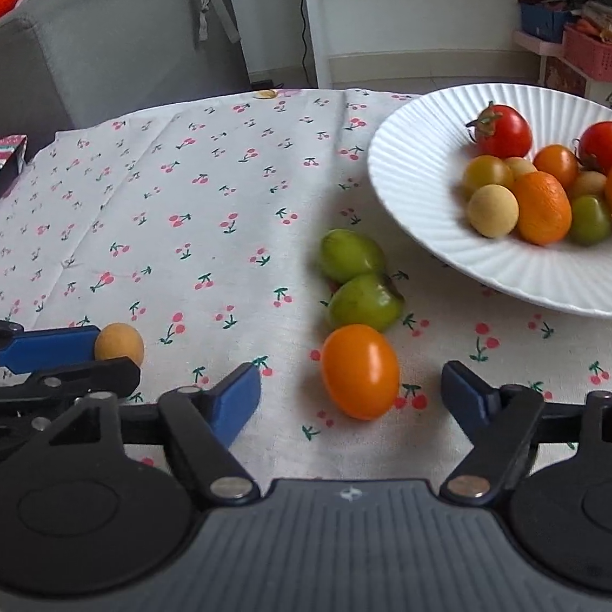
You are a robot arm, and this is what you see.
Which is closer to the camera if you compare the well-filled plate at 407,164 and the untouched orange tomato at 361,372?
The untouched orange tomato.
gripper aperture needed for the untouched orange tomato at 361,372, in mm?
~29 millimeters.
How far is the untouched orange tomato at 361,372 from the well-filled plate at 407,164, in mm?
~126 millimeters.
